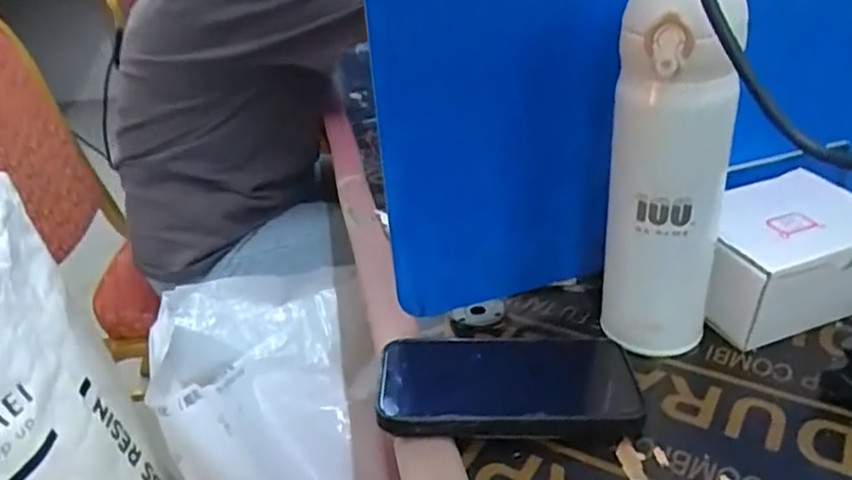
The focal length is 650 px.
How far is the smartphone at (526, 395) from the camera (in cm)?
38.1
